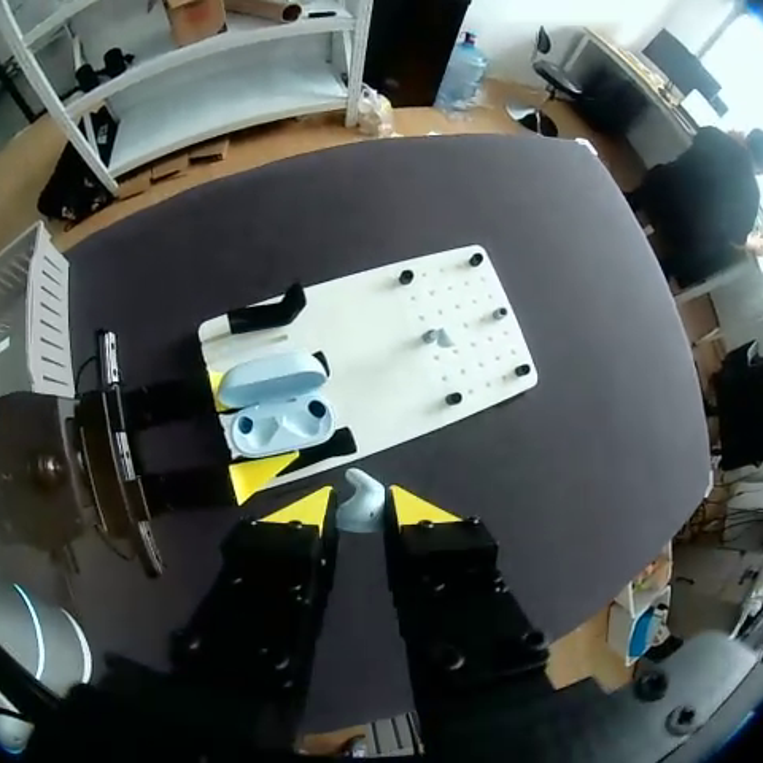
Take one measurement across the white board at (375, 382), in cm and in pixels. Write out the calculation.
Real size ≈ 15.7 cm
Opposite edges: (342, 279), (396, 443)
Apparent size = √((396 − 342)² + (443 − 279)²) = 173 px
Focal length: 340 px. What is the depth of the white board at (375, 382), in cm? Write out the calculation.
Distance = focal length × real size ÷ apparent size = 340 × 15.7 ÷ 173 = 30.9 cm
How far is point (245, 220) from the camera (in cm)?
31.0
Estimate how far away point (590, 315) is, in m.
0.345
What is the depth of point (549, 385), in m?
0.320
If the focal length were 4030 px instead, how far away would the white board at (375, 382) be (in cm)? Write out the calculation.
Distance = focal length × real size ÷ apparent size = 4030 × 15.7 ÷ 173 = 365.7 cm
